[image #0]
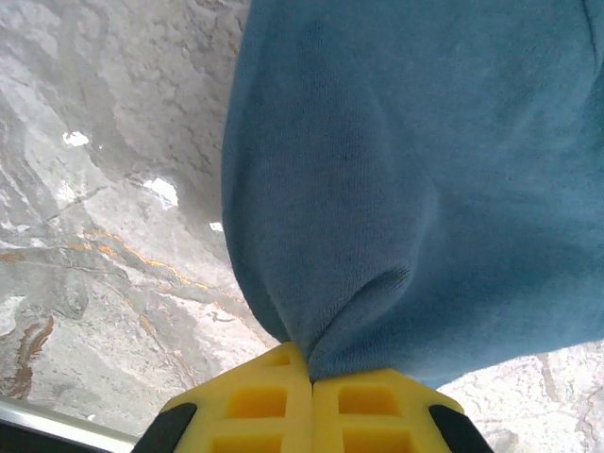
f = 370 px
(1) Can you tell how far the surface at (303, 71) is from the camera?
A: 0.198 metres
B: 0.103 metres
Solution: B
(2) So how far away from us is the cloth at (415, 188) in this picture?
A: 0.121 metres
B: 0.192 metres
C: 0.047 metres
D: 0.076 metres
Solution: A
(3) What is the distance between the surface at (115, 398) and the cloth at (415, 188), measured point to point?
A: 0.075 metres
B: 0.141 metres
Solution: B
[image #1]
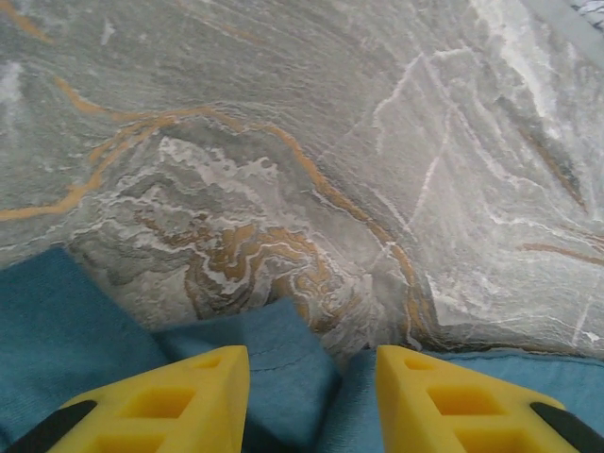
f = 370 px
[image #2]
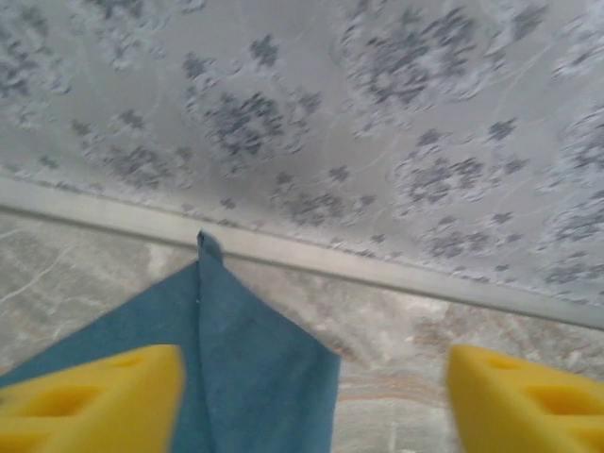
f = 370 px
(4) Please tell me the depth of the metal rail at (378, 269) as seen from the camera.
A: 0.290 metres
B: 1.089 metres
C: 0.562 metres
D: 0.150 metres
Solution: A
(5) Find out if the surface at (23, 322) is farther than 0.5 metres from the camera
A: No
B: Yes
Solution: A
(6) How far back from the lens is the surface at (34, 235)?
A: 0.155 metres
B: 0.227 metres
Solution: B
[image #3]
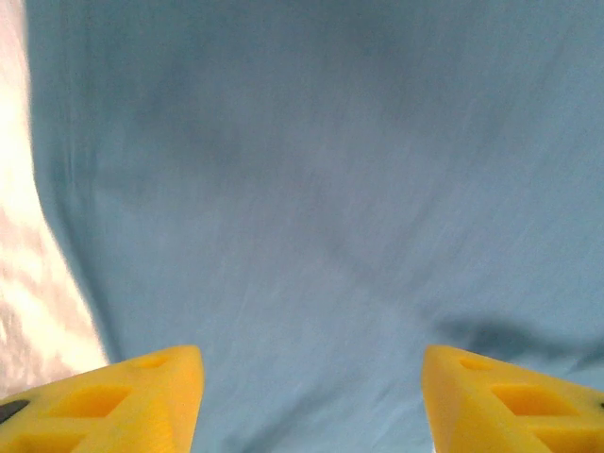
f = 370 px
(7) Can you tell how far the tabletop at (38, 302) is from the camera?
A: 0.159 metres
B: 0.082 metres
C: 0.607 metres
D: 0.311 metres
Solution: A
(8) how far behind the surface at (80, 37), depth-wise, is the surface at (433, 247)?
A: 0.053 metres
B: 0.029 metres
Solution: A
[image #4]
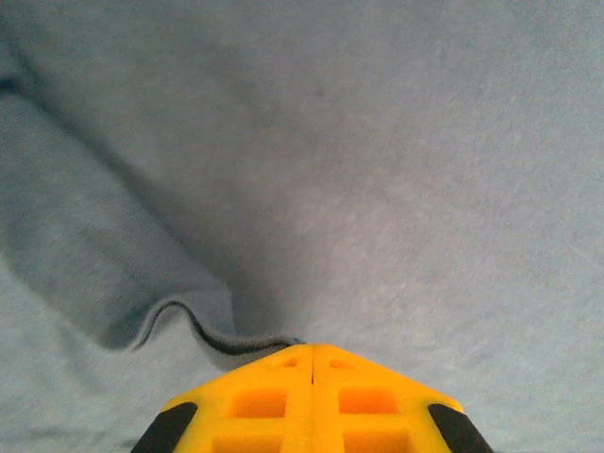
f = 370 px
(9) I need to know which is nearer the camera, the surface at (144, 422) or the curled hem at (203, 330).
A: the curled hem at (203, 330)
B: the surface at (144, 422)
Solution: A
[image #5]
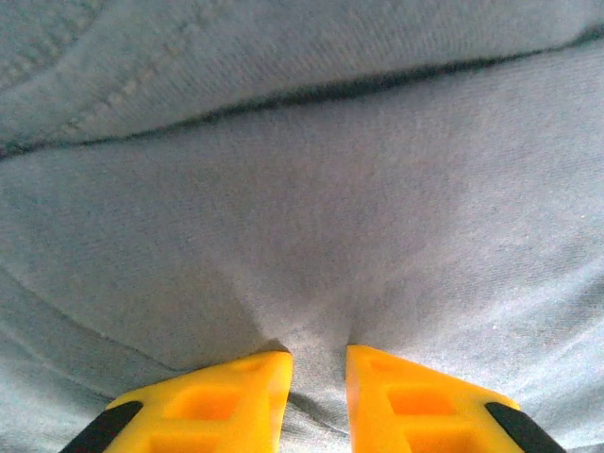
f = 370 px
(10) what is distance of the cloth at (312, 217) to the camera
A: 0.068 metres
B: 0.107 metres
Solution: A
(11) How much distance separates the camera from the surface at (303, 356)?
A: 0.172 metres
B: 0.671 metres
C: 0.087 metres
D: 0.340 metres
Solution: C
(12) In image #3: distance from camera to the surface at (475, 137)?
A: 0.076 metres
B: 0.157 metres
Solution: B
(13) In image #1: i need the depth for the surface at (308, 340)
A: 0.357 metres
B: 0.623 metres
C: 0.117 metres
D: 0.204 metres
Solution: C
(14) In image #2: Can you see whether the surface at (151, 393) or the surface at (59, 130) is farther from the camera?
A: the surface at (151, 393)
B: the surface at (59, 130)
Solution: B
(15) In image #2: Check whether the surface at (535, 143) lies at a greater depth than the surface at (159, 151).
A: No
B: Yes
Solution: A
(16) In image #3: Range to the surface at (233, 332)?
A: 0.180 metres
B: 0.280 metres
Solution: A
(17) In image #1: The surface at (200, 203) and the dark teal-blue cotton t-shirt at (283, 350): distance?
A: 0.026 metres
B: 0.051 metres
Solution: B
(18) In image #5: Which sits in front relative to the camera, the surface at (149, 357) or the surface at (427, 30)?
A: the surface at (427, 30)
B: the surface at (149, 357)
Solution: A
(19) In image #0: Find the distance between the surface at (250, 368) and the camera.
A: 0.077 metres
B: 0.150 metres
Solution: A
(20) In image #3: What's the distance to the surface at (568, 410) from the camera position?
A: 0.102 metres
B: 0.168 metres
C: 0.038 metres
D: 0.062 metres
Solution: D
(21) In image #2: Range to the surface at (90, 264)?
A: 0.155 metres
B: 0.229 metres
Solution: B
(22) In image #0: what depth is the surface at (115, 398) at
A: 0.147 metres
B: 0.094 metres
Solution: A
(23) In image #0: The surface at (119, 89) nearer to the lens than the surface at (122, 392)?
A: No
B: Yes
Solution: B
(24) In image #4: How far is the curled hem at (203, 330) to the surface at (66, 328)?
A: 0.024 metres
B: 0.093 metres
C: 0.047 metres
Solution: C
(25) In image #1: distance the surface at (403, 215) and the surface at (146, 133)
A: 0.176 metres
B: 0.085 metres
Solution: B
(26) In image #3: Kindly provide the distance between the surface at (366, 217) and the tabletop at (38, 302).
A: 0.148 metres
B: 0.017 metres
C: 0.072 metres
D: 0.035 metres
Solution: A
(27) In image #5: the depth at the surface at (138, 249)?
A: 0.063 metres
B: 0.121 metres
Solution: A
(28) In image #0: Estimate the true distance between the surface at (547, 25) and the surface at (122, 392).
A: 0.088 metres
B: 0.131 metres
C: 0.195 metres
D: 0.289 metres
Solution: C
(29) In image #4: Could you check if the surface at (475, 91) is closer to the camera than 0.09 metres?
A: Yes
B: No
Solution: B
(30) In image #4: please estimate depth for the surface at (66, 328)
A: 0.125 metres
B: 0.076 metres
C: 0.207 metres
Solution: A
